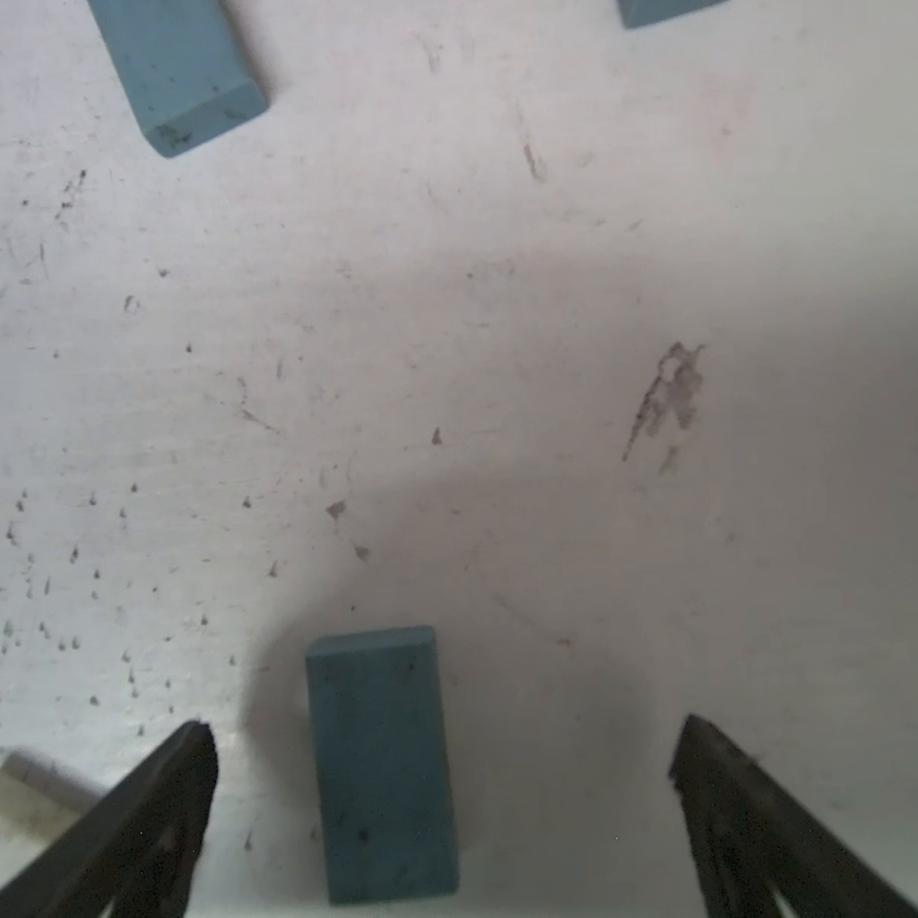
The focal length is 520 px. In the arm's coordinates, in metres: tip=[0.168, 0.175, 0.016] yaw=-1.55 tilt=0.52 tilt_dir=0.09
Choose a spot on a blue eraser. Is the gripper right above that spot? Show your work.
Blue eraser: at (381, 763)
Going straight down, the gripper lands at: (446, 745)
Gap right in the image ~ -0.012 m
Gap up in the image ~ -0.003 m
Image right, in the arm's axes = (cos(yaw), sin(yaw)) = (cos(-1.55), sin(-1.55)) = (0.021, -1.000)
Image up, in the arm's axes = (-sin(yaw), cos(yaw)) = (1.000, 0.021)
Move = gap right * image right + gap up * image up = -0.012 * (0.021, -1.000) + (-0.003) * (1.000, 0.021) = (-0.003, 0.012) m
Goal = tip + move = (0.168, 0.175) + (-0.003, 0.012) = (0.165, 0.187) m
Length of the move = sqrt((-0.003)**2 + 0.012**2) = 0.012 m
Lined up (within 0.02 m)? 0.012 < 0.02, so yes
